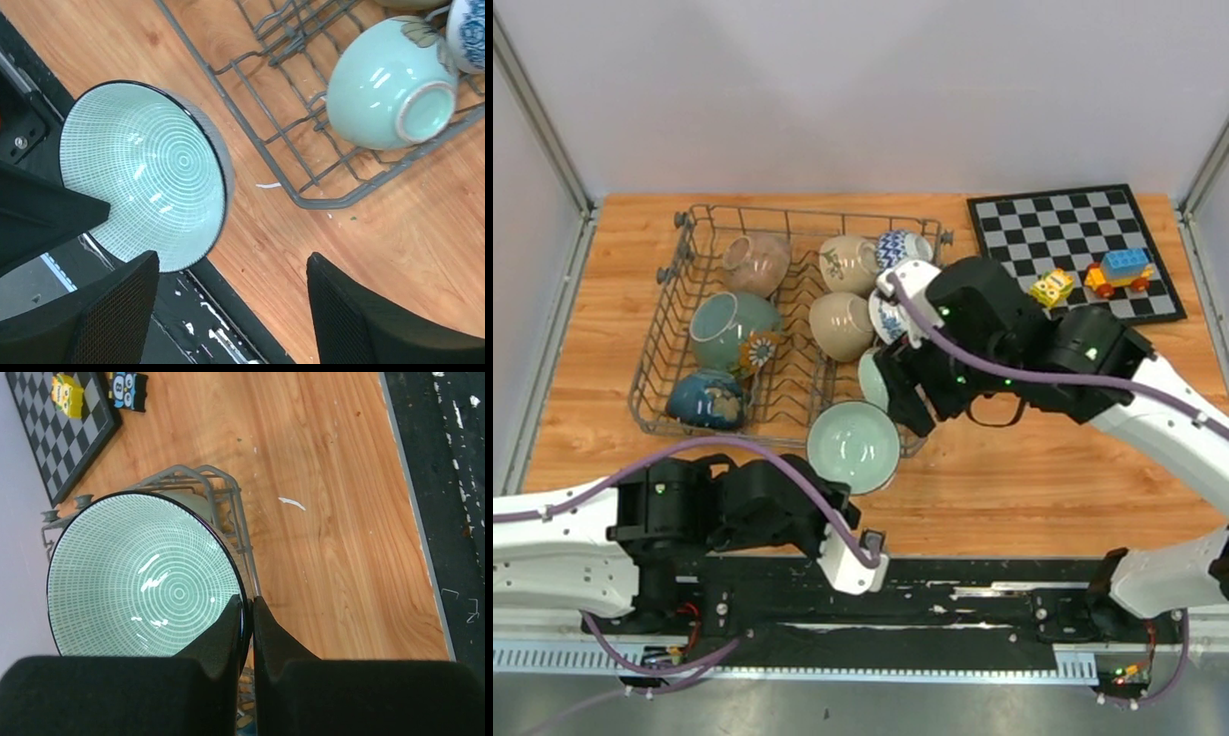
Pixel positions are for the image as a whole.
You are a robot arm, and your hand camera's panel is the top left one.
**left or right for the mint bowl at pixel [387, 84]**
right

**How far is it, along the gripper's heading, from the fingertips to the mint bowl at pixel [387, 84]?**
around 18.6 centimeters

